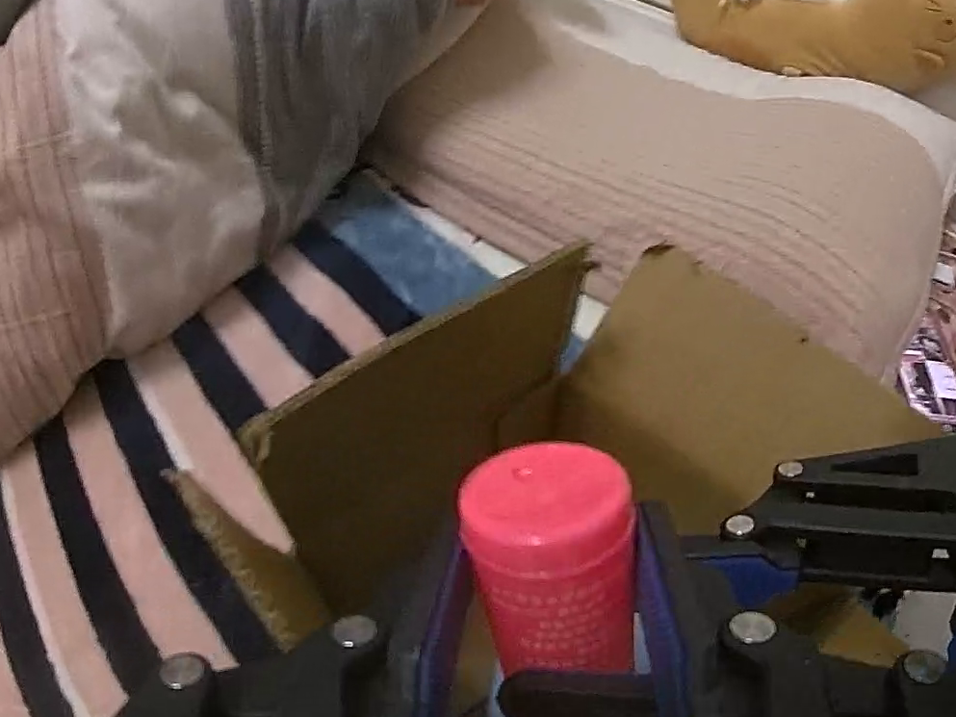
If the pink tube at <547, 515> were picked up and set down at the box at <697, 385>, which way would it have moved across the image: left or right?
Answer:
right
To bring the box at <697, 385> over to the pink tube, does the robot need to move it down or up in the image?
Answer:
down
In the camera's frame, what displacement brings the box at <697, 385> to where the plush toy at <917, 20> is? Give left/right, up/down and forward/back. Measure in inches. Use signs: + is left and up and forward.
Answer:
-12.4, 14.2, 8.6
